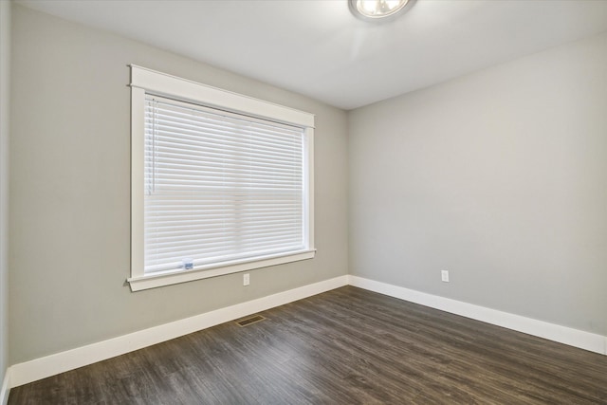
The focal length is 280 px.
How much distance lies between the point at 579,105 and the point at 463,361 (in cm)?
226

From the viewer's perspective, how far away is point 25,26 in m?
1.87

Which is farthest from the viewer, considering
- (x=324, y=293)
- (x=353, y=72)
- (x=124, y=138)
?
(x=324, y=293)

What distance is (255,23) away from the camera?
6.83 ft

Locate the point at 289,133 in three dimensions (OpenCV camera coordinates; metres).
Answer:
(-0.17, -0.86, 3.48)

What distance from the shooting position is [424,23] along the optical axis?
6.81 feet

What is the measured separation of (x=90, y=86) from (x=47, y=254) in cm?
126

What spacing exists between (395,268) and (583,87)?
2.45 metres

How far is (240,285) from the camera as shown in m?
2.94

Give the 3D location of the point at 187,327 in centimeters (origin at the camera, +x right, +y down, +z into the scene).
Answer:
(-106, 114, 255)

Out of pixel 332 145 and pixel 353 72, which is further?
pixel 332 145

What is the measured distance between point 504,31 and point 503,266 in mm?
2041

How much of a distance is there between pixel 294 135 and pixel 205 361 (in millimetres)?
2579

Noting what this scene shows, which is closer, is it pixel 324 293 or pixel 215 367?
pixel 215 367

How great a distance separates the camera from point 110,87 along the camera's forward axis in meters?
2.18

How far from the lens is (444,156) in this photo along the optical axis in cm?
311

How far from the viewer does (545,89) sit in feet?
8.02

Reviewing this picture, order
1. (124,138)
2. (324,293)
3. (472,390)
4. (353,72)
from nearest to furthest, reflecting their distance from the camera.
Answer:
(472,390) → (124,138) → (353,72) → (324,293)

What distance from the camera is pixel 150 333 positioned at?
2.34 metres

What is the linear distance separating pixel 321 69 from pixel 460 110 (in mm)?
1542

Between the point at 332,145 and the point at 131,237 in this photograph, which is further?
the point at 332,145

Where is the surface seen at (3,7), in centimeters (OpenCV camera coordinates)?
(-174, -113, 161)

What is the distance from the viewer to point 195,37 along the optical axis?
7.39ft
